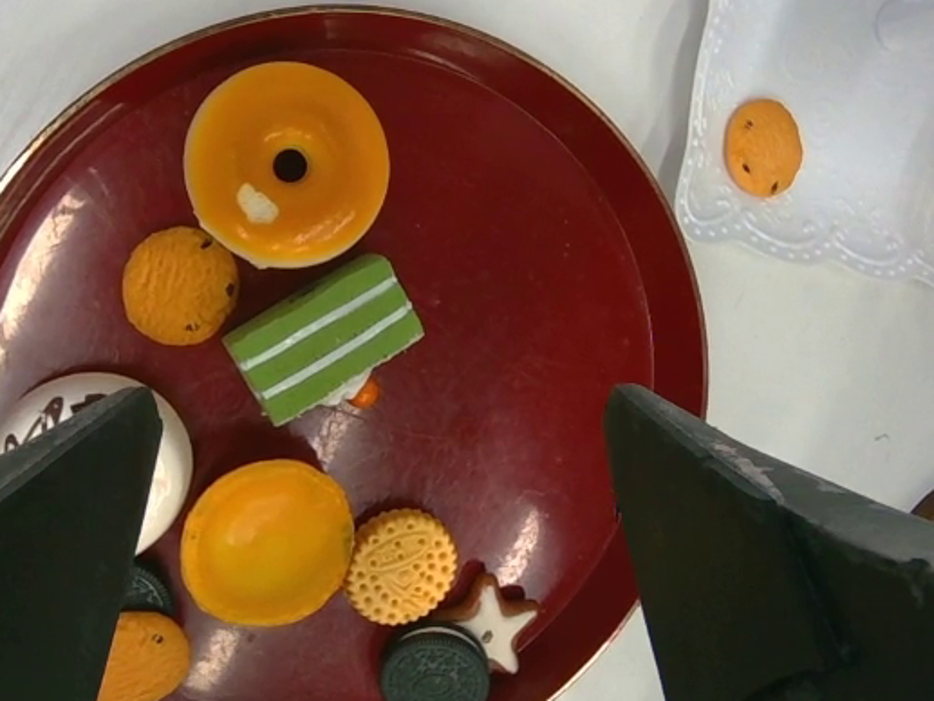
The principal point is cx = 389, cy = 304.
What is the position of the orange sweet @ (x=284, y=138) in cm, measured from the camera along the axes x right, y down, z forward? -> (-3.7, -5.6, 26.4)
